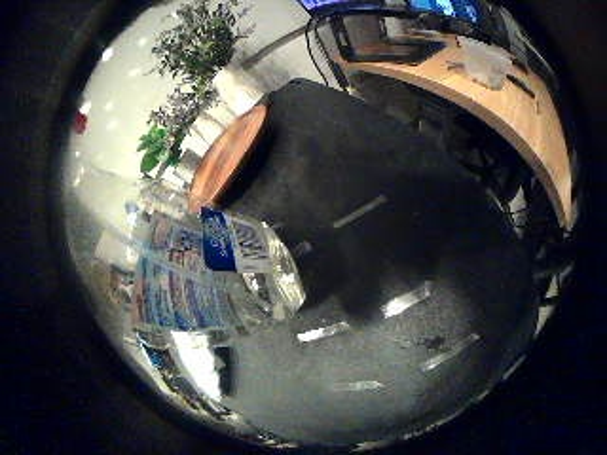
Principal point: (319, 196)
**Say the depth of the spot at pixel (433, 296).**
The spot at pixel (433, 296) sits about 6.5 centimetres away.

**Next: the spot at pixel (306, 319) or the spot at pixel (274, 109), which is closer to the camera?**
The closer one is the spot at pixel (306, 319).

**How far does the camera sit from the spot at pixel (349, 302)?**
Looks like 8.7 centimetres.

